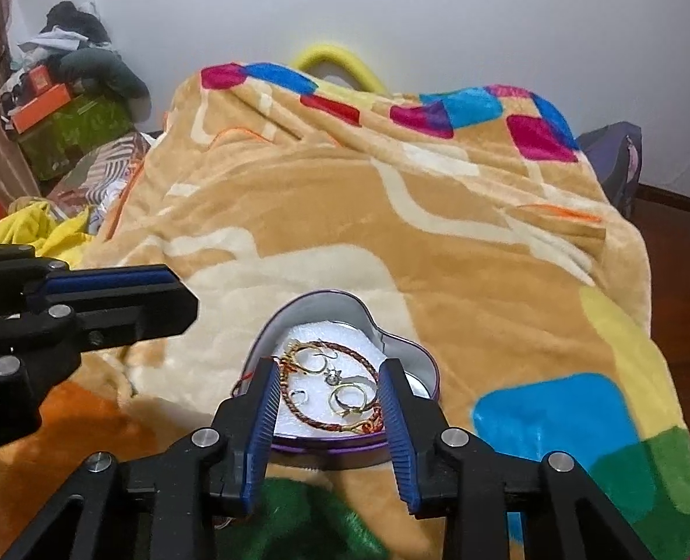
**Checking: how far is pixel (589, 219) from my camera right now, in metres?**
approximately 0.344 metres

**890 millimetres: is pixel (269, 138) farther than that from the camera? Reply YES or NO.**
NO

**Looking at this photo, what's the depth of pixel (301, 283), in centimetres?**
approximately 25.8 centimetres

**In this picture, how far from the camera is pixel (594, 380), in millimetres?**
approximately 177 millimetres

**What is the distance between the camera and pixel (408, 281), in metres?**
approximately 0.252 metres

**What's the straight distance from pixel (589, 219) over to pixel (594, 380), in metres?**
approximately 0.249 metres

